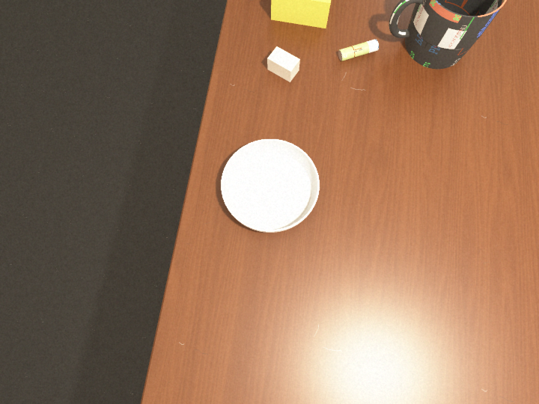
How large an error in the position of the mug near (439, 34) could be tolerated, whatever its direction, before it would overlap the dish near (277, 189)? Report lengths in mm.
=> 188 mm
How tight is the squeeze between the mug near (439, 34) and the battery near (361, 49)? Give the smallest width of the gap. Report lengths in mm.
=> 19 mm
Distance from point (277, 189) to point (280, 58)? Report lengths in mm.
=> 163 mm
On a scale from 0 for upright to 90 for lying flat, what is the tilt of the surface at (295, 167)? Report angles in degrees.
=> 90 degrees
